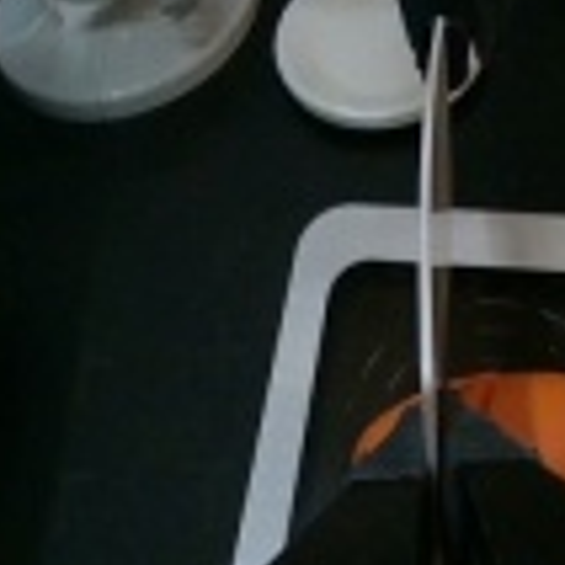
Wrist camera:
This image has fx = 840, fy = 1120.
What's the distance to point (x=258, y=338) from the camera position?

35.5 cm.

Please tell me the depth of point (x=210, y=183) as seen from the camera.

41.1 cm.

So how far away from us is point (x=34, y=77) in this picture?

46.0 cm.

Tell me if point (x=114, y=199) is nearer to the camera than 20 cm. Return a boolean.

False

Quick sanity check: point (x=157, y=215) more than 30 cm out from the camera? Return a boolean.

True

